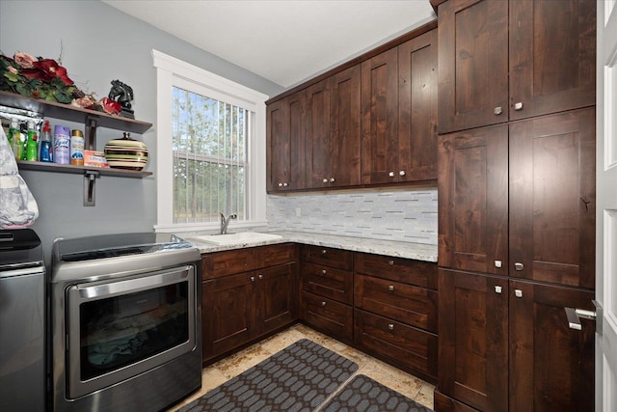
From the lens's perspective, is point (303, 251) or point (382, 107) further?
point (303, 251)

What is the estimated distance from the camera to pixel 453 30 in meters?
1.60

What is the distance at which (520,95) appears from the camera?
1.38m

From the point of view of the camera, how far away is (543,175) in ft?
4.30

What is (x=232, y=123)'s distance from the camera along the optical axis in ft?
10.1

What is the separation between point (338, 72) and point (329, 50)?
15.2 inches

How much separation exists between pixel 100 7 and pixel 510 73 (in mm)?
2912

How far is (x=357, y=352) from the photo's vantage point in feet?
7.54

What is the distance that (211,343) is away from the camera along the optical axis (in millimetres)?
2096

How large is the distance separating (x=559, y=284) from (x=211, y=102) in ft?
10.3

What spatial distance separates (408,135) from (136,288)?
214 centimetres

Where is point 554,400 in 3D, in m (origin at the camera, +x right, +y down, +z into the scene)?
(1.19, 0.94, 1.29)

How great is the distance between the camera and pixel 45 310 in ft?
4.12

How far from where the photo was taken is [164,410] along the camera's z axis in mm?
1658

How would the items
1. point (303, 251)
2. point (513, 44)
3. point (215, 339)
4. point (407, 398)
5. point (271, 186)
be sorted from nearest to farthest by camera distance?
point (513, 44) → point (407, 398) → point (215, 339) → point (303, 251) → point (271, 186)

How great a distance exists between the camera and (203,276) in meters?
2.05

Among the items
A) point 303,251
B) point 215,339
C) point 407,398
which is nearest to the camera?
point 407,398

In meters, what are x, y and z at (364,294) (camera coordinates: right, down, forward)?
(0.47, 0.74, 2.21)

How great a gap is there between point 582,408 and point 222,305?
85.7 inches

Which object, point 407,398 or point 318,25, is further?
point 318,25

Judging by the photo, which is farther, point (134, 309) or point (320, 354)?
point (320, 354)

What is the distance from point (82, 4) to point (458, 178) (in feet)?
9.69

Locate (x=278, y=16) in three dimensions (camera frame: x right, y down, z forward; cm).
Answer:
(-26, -159, 225)
